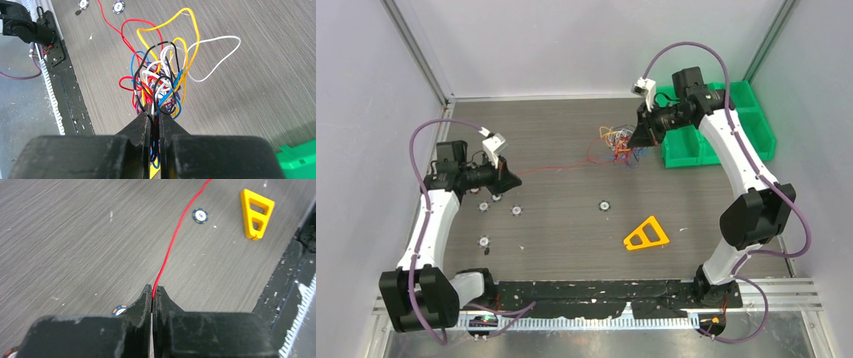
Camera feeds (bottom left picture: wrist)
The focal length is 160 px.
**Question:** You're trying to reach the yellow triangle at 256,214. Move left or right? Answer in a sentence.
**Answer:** Compared with the jaws, the yellow triangle at 256,214 is off to the right.

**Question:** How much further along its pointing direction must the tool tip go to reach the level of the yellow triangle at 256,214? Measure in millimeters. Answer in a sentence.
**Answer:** The yellow triangle at 256,214 lies ahead of the gripper tips, along the gripper axis, by 286 mm.

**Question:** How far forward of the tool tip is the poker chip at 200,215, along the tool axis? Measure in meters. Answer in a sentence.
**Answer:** To be level with the poker chip at 200,215, the gripper must still advance 0.260 m.

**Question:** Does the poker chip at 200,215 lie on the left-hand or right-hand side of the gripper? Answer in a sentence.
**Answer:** To reach the poker chip at 200,215, the hand has to go right.

